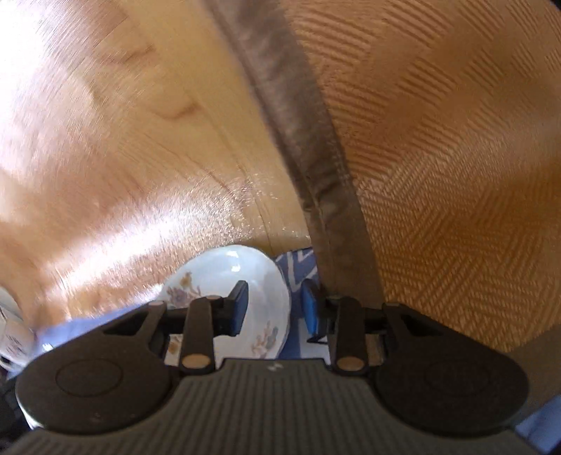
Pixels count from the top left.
Prompt: depth from camera for the point at 225,219
Response: Depth: 23.2 cm.

Prompt: Please give distance of the point at 93,259 from the point at 146,183.
Response: I get 16.3 cm.

Prompt: What distance separates the brown woven chair seat seen at 456,158 from the camera?
Response: The camera is 14.6 cm from the brown woven chair seat seen at 456,158.

Prompt: What is the depth value of the point at 282,235?
Response: About 21.9 cm.

Prompt: Give me the depth of the point at 126,278.
Response: The point at 126,278 sits about 27.5 cm away.

Prompt: Report the depth value at the point at 93,259.
Response: Somewhere near 28.1 cm.

Prompt: How far into the scene is the point at 150,107, counting from the camera?
Response: About 16.2 cm from the camera.

Prompt: Find the real distance, not the image one, between the brown woven chair seat seen at 456,158 and the point at 150,107.
Response: approx 22.2 cm

